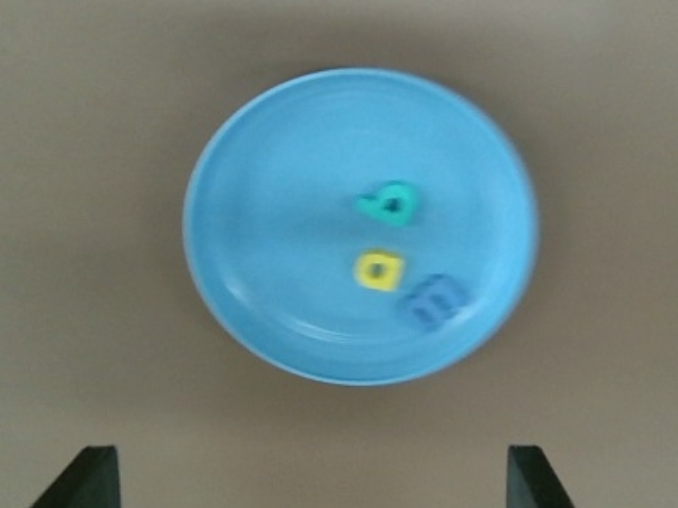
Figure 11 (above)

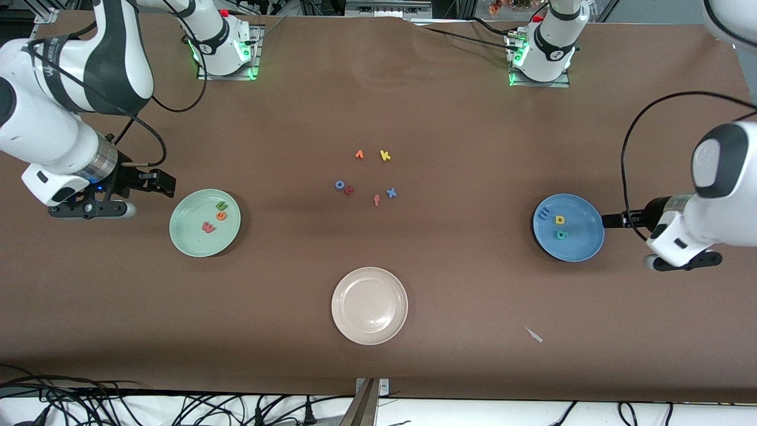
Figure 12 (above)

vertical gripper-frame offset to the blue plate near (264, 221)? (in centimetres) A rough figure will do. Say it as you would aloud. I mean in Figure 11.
Up by four centimetres.
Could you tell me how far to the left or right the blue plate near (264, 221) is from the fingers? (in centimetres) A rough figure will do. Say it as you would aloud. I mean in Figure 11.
Left by five centimetres.
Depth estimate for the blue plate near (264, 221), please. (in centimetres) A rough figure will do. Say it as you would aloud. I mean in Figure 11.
Thirty-nine centimetres.
